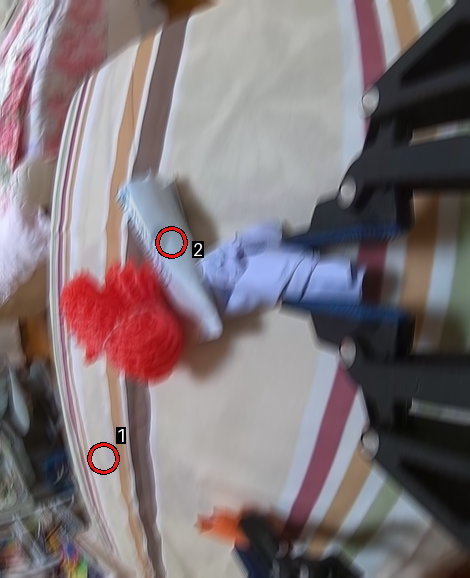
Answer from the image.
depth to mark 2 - 140mm
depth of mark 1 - 267mm
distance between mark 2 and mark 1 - 271mm
